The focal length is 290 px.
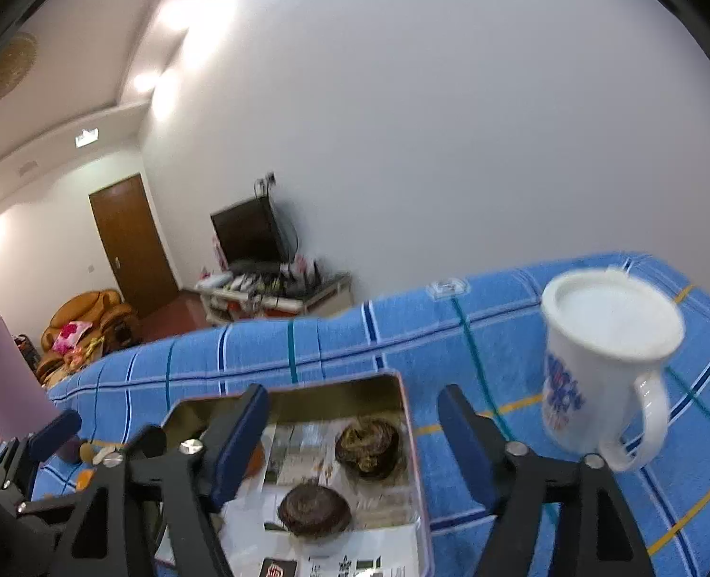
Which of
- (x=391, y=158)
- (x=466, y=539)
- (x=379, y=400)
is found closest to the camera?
(x=466, y=539)

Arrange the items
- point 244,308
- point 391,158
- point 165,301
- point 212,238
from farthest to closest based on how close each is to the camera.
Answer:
point 165,301
point 212,238
point 244,308
point 391,158

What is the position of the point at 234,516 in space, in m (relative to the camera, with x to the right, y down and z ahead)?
(-0.085, 0.157, 0.144)

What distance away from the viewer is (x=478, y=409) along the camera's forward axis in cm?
19.6

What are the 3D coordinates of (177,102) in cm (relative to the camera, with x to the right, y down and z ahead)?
(-168.0, -183.9, 199.4)

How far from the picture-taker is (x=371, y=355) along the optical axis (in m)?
0.236

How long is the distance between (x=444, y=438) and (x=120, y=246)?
453.7 cm

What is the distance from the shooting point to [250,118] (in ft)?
5.020

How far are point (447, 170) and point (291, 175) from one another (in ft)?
2.931

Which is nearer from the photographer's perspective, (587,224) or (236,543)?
(236,543)

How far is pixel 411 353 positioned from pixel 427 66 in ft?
3.681

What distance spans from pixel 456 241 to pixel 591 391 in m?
1.090

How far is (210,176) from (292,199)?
1033 mm

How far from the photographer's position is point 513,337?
216 millimetres

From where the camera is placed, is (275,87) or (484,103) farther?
(275,87)

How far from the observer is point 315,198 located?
4.947ft

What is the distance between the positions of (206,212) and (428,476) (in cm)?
273.7

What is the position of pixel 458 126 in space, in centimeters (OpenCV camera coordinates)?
(37.8, -60.6, 91.3)

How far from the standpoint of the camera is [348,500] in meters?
0.150

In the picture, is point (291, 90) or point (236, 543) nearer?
point (236, 543)

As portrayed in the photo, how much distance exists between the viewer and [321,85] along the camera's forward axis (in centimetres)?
115.9

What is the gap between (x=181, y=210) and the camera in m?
2.748

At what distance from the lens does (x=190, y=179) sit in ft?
7.656
